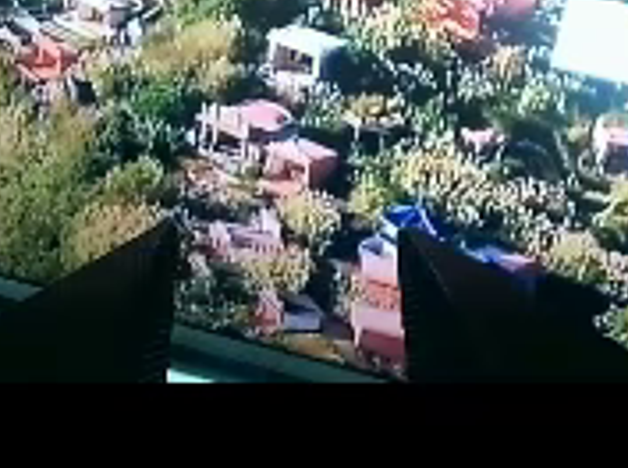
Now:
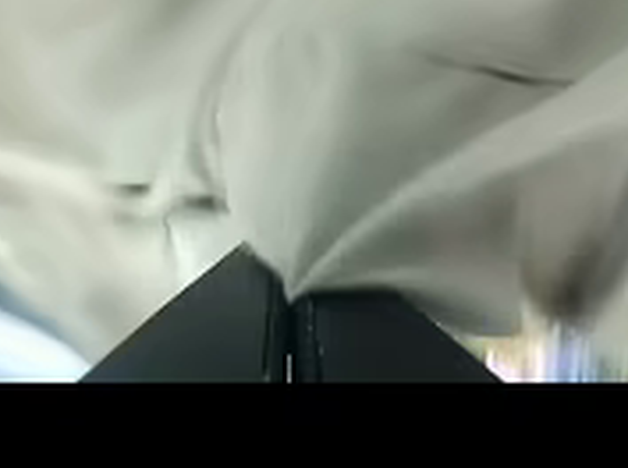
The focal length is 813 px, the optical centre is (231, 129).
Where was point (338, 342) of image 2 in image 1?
on the gripper
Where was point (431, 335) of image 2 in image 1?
on the gripper
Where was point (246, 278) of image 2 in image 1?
on the gripper
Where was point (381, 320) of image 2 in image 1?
on the gripper
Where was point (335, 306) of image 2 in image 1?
on the gripper
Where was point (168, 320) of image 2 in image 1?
on the gripper
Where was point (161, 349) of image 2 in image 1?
on the gripper
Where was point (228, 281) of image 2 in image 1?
on the gripper
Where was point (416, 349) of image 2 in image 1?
on the gripper
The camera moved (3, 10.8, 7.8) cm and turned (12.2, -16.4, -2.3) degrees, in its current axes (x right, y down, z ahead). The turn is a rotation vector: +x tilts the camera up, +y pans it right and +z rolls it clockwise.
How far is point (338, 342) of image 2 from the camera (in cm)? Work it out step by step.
Same point in image 1: it moves with the camera, so can't triangulate
Estimated depth ≈ 11.4 cm
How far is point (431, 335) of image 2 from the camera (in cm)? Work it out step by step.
Same point in image 1: it moves with the camera, so can't triangulate
Estimated depth ≈ 11.3 cm
